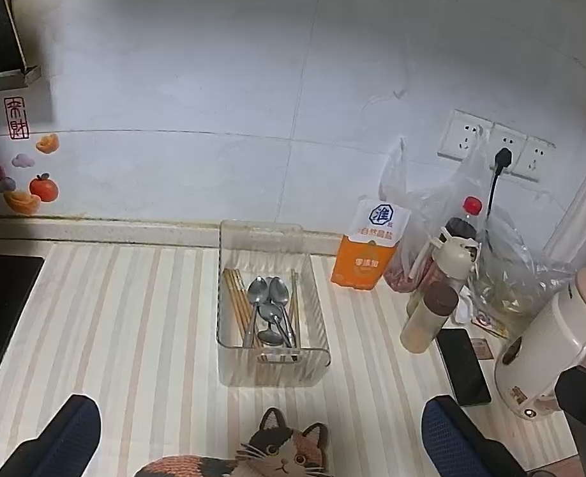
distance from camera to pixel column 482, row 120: 60.8 cm.
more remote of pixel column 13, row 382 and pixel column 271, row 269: Pixel column 271, row 269.
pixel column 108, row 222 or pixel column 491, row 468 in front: Pixel column 491, row 468.
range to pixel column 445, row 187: 67.1 cm.
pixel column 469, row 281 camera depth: 73.5 cm.
